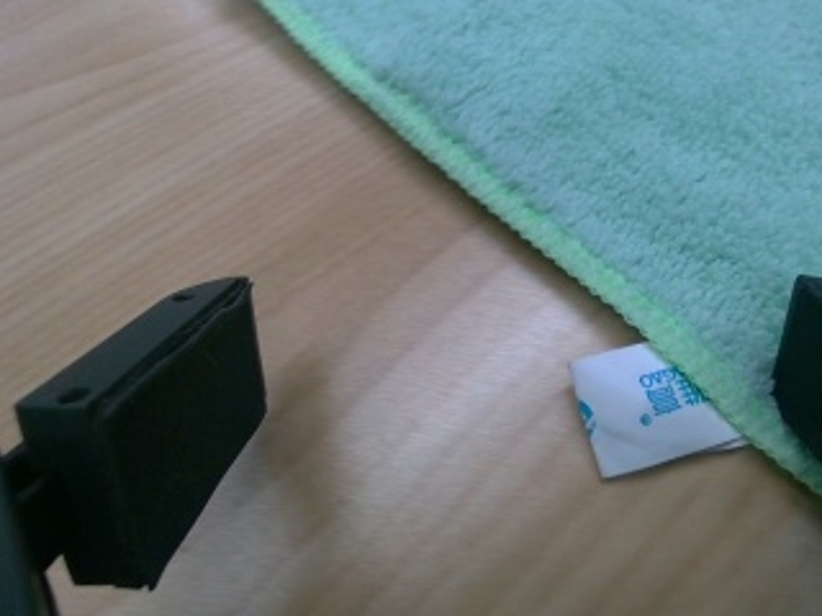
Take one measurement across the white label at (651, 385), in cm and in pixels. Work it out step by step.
Real size ≈ 2.1 cm
Opposite edges: (641, 345), (670, 459)
Apparent size = √((670 - 641)² + (459 - 345)²) = 118 px
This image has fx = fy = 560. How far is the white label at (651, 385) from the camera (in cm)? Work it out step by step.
Depth = focal length · real size / apparent size = 560 · 2.1 / 118 = 10.0 cm
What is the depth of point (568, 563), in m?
0.090
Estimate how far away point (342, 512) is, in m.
0.095
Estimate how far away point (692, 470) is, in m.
0.094
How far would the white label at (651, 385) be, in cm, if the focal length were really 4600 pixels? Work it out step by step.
Depth = focal length · real size / apparent size = 4600 · 2.1 / 118 = 81.9 cm
